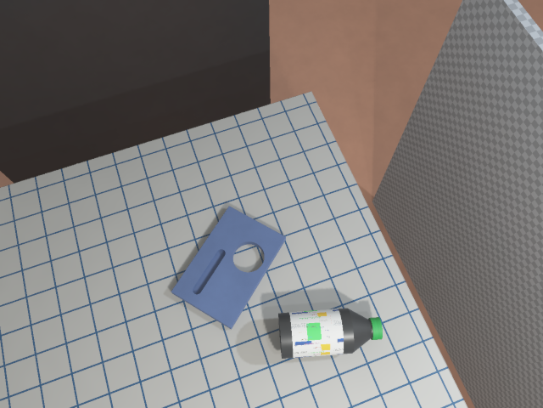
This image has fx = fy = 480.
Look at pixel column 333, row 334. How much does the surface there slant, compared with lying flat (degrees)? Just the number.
16
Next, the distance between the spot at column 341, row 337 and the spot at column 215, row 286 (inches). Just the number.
7.8
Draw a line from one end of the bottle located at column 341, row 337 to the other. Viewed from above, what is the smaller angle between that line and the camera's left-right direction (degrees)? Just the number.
4
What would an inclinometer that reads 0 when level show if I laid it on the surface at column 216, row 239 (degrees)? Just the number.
0
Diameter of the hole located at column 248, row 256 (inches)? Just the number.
1.9
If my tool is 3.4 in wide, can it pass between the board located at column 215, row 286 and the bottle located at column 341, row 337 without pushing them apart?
no
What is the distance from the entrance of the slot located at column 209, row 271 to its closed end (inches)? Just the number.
0.3
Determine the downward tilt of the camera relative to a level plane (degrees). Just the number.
66
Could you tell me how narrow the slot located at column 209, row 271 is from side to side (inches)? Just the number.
0.5
